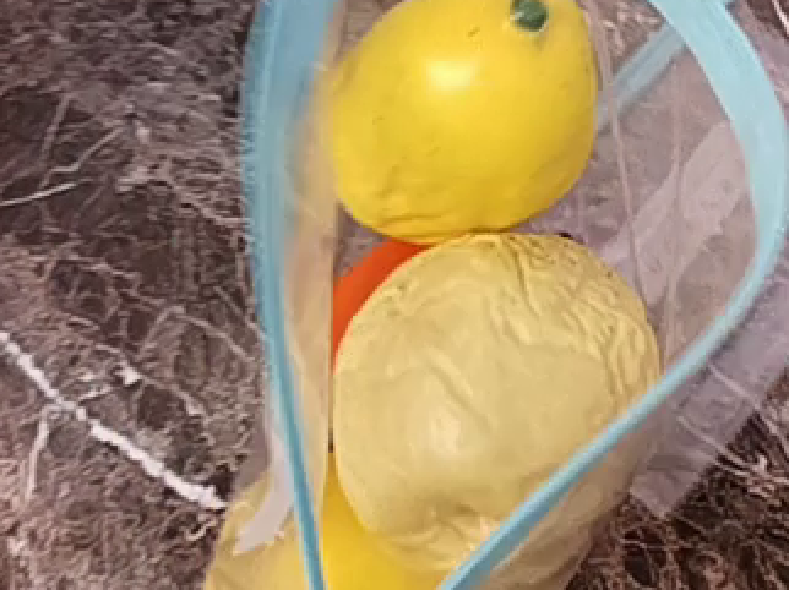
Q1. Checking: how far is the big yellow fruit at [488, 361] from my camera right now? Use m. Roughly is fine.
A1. 0.15 metres

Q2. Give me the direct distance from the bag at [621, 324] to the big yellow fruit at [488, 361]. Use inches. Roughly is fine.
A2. 1 inch

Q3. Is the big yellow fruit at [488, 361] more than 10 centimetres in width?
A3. No

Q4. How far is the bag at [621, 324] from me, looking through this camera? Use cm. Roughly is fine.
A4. 15 centimetres

